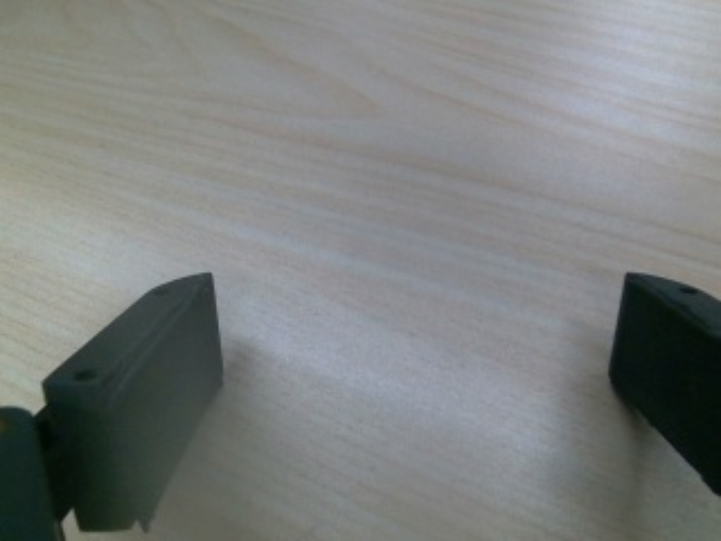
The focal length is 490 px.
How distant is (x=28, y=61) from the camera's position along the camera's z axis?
0.149m

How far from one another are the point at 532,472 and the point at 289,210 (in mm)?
79

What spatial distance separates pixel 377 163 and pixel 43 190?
0.279 feet

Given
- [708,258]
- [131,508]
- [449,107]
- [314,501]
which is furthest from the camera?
[449,107]

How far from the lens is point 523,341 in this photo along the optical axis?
10.5cm

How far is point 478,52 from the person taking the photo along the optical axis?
149 millimetres

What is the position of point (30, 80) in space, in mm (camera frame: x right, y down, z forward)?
(-97, -56, 145)

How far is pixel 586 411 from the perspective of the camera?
0.097 meters

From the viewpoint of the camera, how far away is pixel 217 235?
11.9 cm

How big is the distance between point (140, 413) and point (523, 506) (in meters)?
0.069

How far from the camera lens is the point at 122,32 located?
0.508 ft

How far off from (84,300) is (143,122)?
0.054 metres

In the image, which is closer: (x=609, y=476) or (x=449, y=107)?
(x=609, y=476)

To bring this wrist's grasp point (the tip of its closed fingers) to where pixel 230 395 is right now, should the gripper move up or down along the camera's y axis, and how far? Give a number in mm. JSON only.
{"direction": "down", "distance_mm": 19}

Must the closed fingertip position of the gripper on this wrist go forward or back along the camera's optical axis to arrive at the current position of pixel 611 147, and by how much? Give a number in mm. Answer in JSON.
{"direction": "forward", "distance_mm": 18}

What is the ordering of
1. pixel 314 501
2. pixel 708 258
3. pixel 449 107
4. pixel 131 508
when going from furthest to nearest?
pixel 449 107 > pixel 708 258 > pixel 314 501 > pixel 131 508

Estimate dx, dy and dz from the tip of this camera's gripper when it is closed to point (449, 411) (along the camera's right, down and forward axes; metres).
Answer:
(0.006, 0.022, -0.014)

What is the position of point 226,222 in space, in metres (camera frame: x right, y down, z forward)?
(-0.032, -0.012, 0.120)

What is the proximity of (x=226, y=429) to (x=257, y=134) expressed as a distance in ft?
0.255

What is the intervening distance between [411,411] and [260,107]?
0.093m

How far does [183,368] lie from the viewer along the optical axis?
0.243 ft

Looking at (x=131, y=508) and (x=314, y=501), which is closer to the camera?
(x=131, y=508)

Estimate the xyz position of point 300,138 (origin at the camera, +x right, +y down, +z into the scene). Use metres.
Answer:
(-0.016, -0.036, 0.133)

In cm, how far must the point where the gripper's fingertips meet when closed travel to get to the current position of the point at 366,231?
2.0

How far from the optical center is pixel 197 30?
0.155 meters

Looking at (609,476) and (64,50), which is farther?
(64,50)

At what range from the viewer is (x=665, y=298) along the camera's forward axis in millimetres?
73
